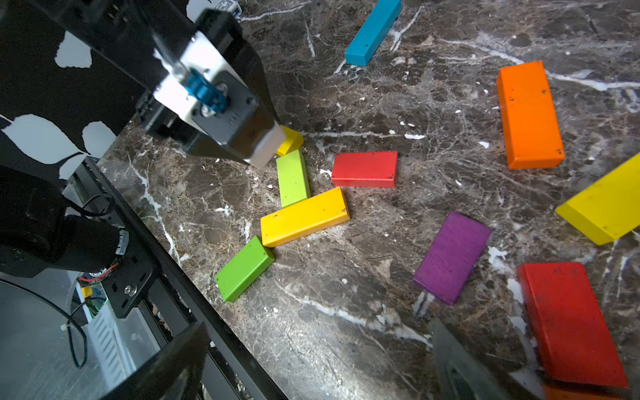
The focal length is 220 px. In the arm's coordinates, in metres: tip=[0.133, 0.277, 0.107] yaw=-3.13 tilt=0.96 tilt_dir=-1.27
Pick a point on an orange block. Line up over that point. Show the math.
Orange block: at (530, 121)
Where the gripper would land: (365, 327)
Gap right in the image ≈ 0.143 m
Gap up in the image ≈ 0.137 m
Image right, in the arm's axes = (cos(yaw), sin(yaw)) = (cos(-3.13), sin(-3.13)) = (-1.000, -0.012)
Image up, in the arm's axes = (-sin(yaw), cos(yaw)) = (0.012, -1.000)
Move = gap right * image right + gap up * image up = 0.143 * (-1.000, -0.012) + 0.137 * (0.012, -1.000) = (-0.141, -0.139) m
Goal = tip + move = (0.133, 0.277) + (-0.141, -0.139) = (-0.008, 0.138) m
Length of the move = sqrt((-0.141)^2 + (-0.139)^2) = 0.198 m
Lined up already (within 0.02 m)? 0.198 >= 0.02, so no
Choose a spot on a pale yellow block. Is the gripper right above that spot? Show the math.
Pale yellow block: at (321, 211)
Where the gripper would land: (365, 327)
Gap right in the image ≈ -0.031 m
Gap up in the image ≈ 0.091 m
Image right, in the arm's axes = (cos(yaw), sin(yaw)) = (cos(-3.13), sin(-3.13)) = (-1.000, -0.012)
Image up, in the arm's axes = (-sin(yaw), cos(yaw)) = (0.012, -1.000)
Move = gap right * image right + gap up * image up = -0.031 * (-1.000, -0.012) + 0.091 * (0.012, -1.000) = (0.032, -0.091) m
Goal = tip + move = (0.133, 0.277) + (0.032, -0.091) = (0.165, 0.186) m
Length of the move = sqrt(0.032^2 + (-0.091)^2) = 0.096 m
Lined up (within 0.02 m)? 0.096 >= 0.02, so no
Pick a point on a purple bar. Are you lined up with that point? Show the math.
Purple bar: at (458, 243)
Where the gripper would land: (365, 327)
Gap right in the image ≈ 0.076 m
Gap up in the image ≈ 0.053 m
Image right, in the arm's axes = (cos(yaw), sin(yaw)) = (cos(-3.13), sin(-3.13)) = (-1.000, -0.012)
Image up, in the arm's axes = (-sin(yaw), cos(yaw)) = (0.012, -1.000)
Move = gap right * image right + gap up * image up = 0.076 * (-1.000, -0.012) + 0.053 * (0.012, -1.000) = (-0.075, -0.054) m
Goal = tip + move = (0.133, 0.277) + (-0.075, -0.054) = (0.058, 0.223) m
Length of the move = sqrt((-0.075)^2 + (-0.054)^2) = 0.092 m
Lined up (within 0.02 m)? 0.092 >= 0.02, so no
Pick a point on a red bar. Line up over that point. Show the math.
Red bar: at (361, 170)
Where the gripper would land: (365, 327)
Gap right in the image ≈ 0.009 m
Gap up in the image ≈ 0.125 m
Image right, in the arm's axes = (cos(yaw), sin(yaw)) = (cos(-3.13), sin(-3.13)) = (-1.000, -0.012)
Image up, in the arm's axes = (-sin(yaw), cos(yaw)) = (0.012, -1.000)
Move = gap right * image right + gap up * image up = 0.009 * (-1.000, -0.012) + 0.125 * (0.012, -1.000) = (-0.007, -0.125) m
Goal = tip + move = (0.133, 0.277) + (-0.007, -0.125) = (0.126, 0.152) m
Length of the move = sqrt((-0.007)^2 + (-0.125)^2) = 0.125 m
Lined up already (within 0.02 m)? 0.125 >= 0.02, so no
